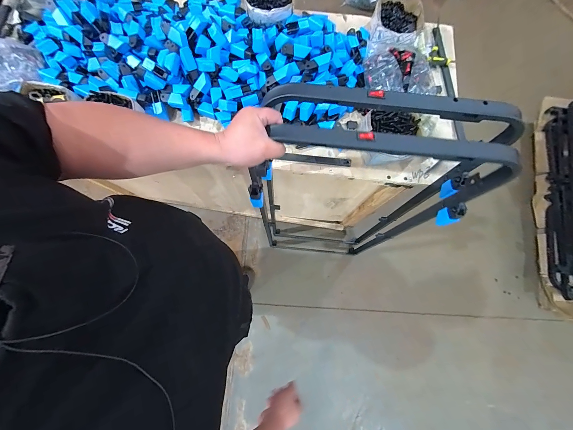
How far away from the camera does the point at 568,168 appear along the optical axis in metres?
1.641

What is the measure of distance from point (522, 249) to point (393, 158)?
5.500 ft

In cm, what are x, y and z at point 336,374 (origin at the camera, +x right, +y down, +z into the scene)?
(29.2, 93.1, 142.0)

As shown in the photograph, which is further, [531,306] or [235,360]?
[531,306]

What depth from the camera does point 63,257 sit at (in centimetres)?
18.5

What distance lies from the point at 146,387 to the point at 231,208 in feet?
3.866

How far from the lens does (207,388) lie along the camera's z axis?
252mm

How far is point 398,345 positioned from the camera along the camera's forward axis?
1.416 meters

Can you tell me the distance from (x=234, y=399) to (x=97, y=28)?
65.50 inches

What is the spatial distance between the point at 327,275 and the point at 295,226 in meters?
0.345

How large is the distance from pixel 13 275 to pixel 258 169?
391 mm

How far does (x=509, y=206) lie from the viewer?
175.9 cm

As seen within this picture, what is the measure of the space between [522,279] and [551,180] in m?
0.661

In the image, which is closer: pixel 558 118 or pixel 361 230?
pixel 361 230

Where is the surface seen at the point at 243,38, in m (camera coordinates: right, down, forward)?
(-0.134, -0.550, 0.759)

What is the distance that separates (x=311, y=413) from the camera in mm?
1360

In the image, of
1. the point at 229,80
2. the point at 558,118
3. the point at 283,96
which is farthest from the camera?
the point at 558,118

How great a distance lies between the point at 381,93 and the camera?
0.413 meters

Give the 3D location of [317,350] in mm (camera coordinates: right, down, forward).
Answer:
(182, 789, 1419)

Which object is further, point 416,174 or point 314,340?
point 314,340

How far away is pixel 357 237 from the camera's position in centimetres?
142.0

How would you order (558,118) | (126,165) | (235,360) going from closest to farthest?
(126,165), (235,360), (558,118)

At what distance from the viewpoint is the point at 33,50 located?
75.6 cm
